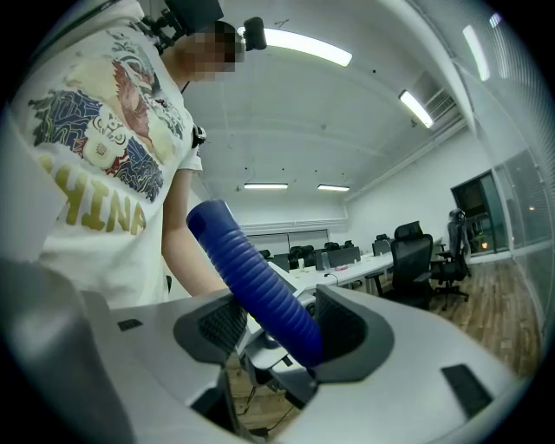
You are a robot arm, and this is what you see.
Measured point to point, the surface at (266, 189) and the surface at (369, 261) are 4.28 m apart.
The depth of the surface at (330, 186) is 4.13 m.
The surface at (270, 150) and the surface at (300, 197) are 2.56 m apart.
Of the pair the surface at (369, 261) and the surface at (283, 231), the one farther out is the surface at (283, 231).
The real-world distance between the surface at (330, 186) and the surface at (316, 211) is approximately 1.48 m.
